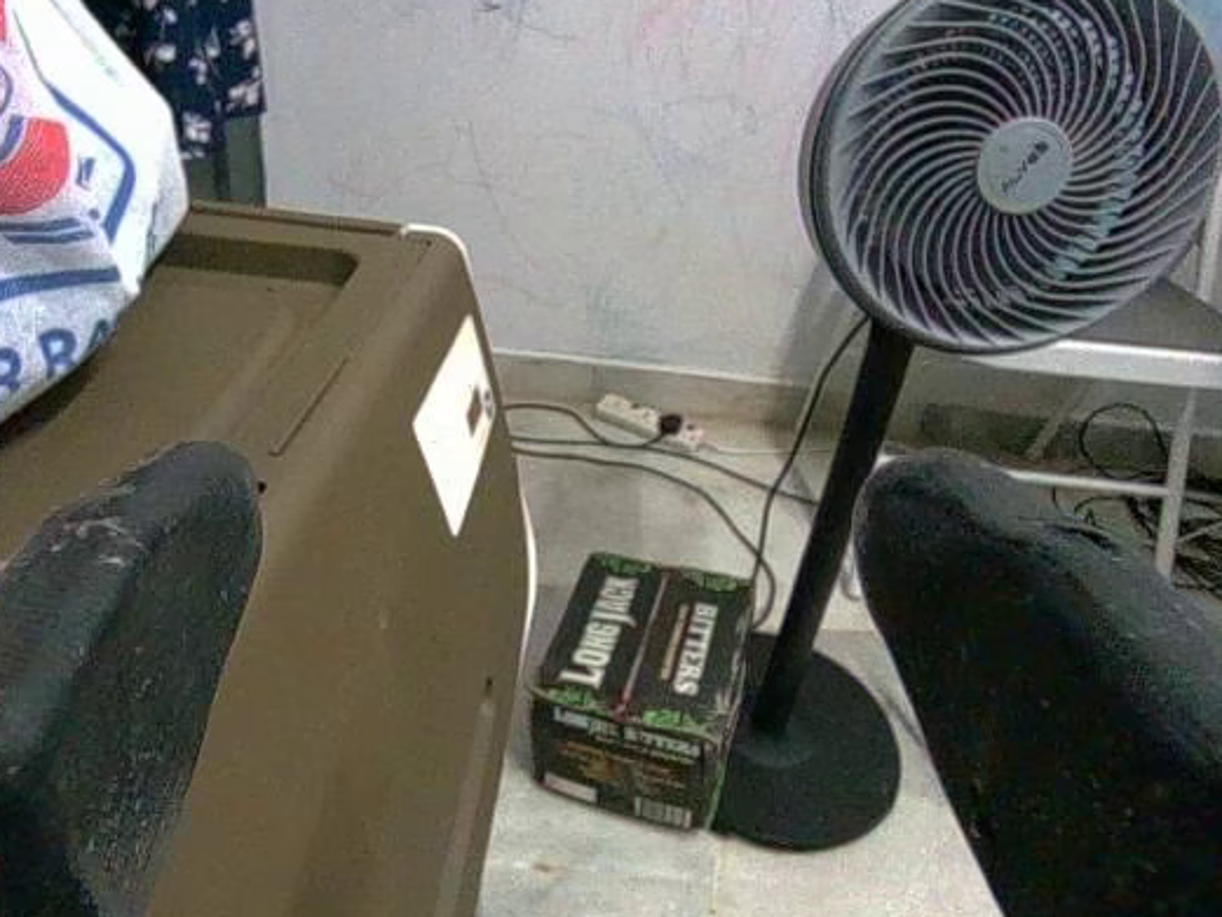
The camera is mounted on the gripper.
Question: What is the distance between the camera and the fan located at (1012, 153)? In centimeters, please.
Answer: 61.0

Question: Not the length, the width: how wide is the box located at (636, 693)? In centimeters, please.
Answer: 18.7

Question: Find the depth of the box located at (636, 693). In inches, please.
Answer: 35.9

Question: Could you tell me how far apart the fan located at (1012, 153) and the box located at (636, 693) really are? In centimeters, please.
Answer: 55.8

